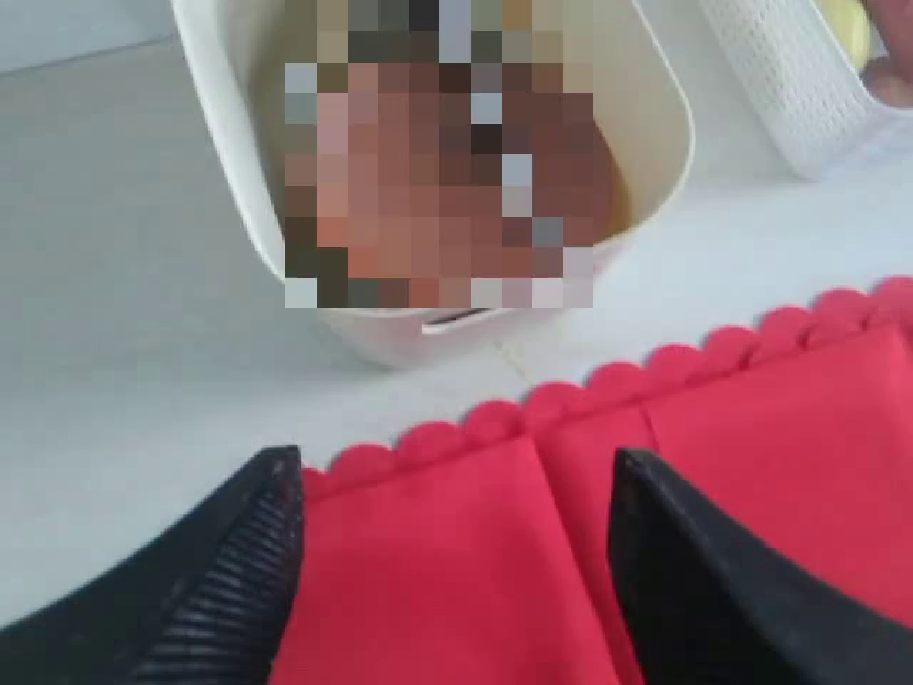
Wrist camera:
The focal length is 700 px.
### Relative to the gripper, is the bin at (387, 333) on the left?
Yes.

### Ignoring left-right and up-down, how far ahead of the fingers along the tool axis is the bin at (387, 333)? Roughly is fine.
15 centimeters.

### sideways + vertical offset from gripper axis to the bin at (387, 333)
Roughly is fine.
3 centimeters left, 3 centimeters down.

